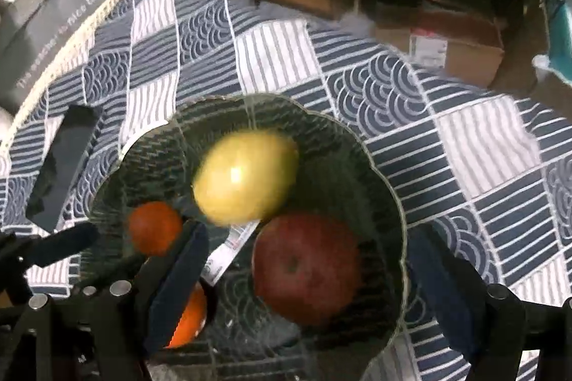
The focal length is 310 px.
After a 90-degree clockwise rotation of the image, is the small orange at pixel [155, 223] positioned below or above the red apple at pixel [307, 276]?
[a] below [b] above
[b] above
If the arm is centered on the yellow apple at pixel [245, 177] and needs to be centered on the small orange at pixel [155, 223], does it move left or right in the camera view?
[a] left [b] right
[a] left
